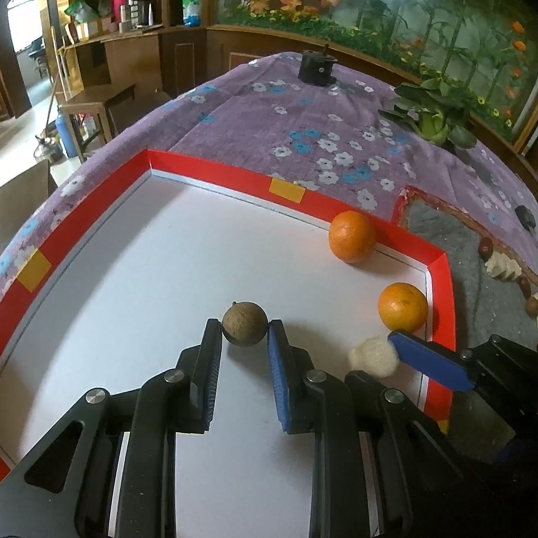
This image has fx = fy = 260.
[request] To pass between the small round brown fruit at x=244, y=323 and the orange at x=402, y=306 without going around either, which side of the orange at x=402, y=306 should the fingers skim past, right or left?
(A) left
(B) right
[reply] A
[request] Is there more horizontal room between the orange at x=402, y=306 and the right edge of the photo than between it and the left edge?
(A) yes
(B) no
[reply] B
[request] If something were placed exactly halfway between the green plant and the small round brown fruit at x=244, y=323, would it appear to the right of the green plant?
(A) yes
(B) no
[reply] B
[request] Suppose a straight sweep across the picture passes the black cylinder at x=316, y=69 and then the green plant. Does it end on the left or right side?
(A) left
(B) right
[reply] B
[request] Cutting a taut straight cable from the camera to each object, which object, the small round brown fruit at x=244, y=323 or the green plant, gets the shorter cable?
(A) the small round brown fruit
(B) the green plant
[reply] A
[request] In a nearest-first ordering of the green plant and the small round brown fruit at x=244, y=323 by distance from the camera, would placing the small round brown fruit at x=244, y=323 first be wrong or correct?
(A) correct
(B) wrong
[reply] A
